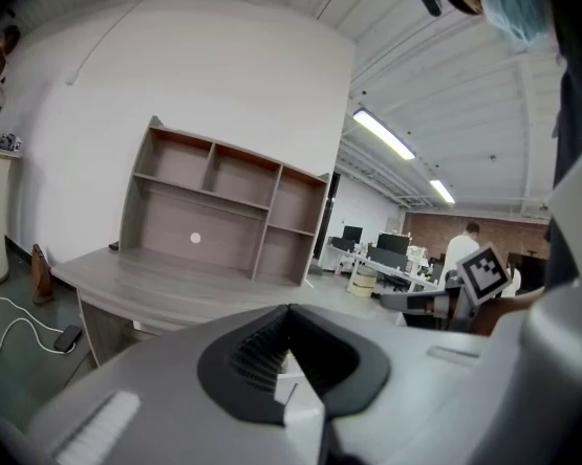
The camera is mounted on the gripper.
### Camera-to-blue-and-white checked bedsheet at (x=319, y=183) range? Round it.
No blue-and-white checked bedsheet in view, so I can't say.

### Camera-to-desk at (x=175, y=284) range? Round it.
Close to 44 cm.

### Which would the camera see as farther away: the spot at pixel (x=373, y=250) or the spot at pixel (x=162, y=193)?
The spot at pixel (x=373, y=250) is the farther one.

